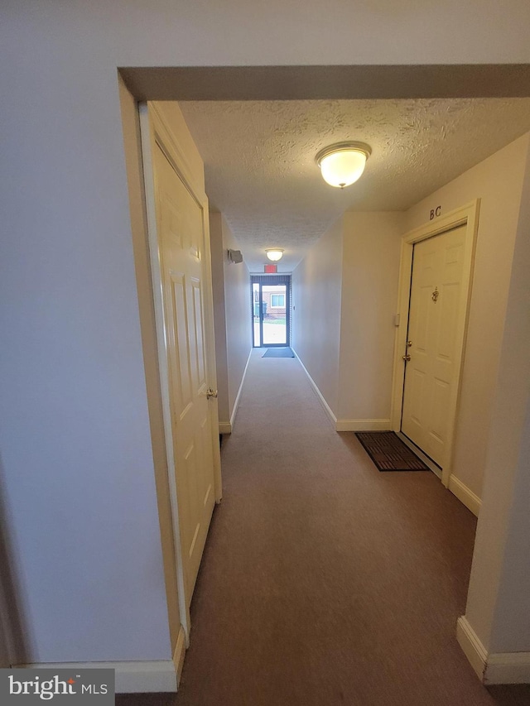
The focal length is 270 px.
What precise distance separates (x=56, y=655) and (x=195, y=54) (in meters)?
2.02

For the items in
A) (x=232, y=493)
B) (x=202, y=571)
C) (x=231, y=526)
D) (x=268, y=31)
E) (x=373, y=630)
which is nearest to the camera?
(x=268, y=31)

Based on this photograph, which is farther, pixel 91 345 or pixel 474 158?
pixel 474 158

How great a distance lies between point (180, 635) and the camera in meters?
1.13

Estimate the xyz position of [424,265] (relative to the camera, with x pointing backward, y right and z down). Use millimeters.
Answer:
(-2615, 1543, -850)

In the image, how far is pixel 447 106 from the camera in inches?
49.8

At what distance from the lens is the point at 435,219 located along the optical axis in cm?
231

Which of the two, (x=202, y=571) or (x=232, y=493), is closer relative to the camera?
(x=202, y=571)

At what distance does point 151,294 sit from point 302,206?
2.22m

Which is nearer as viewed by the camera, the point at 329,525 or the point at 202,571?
the point at 202,571

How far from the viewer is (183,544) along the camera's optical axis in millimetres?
1157

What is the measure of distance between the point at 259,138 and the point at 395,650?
256 centimetres

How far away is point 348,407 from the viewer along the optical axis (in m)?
3.16

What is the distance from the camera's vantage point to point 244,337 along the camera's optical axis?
5.36 metres

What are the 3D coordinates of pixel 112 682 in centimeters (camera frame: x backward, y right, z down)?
(-93, -53, 113)

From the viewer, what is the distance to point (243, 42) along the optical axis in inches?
27.8

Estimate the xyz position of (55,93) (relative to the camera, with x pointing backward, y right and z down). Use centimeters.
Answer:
(-73, -57, -71)

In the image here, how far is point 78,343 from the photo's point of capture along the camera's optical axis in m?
0.83

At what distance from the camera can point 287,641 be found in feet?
3.88

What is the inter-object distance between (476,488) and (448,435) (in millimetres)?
400

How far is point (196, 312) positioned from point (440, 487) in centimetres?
236

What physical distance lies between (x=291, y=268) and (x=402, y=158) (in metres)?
5.34

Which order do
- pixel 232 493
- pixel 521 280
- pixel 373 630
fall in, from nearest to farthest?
pixel 521 280
pixel 373 630
pixel 232 493
